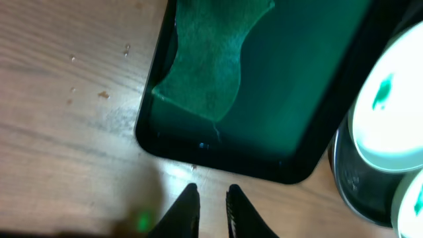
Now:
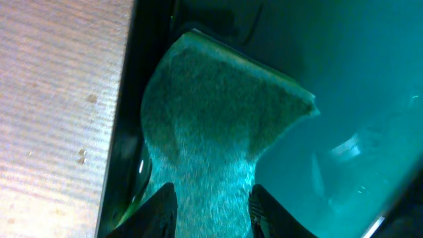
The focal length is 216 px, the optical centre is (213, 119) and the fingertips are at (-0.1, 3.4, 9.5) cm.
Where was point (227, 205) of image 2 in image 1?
[224, 71]
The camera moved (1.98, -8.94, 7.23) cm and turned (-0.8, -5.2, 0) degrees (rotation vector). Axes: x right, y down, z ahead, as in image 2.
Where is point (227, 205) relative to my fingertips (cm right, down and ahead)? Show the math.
Same point in image 1: (224, 71)
Lens distortion: small
Corrected for the turn = (224, 71) rotated by (0.8, 5.2, 0) degrees = (244, 67)
Parallax in y = 67 - 205 = -138 px
Pixels from centre = 67 - 119 = -52 px
Depth = (focal length × move down - pixels from centre × move ahead) / parallax = (216 × (-8.94) - (-52) × 7.23) / (-138) = (-1931.04 - (-375.96)) / (-138) = -1555.08 / (-138) = 11.3 cm
Right of the camera = (x - centre x) × depth / focal length = (227 - 213) × 11.3 / 216 = 0.7 cm
Down from the camera = (y - centre y) × depth / focal length = (205 - 119) × 11.3 / 216 = 4.5 cm
From the fingertips = (right, down, depth) - fingertips = (0.7, 4.5, 11.3) - (-0.1, 3.4, 9.5) = (0.8, 1.1, 1.8) cm
Between the fingers? maybe
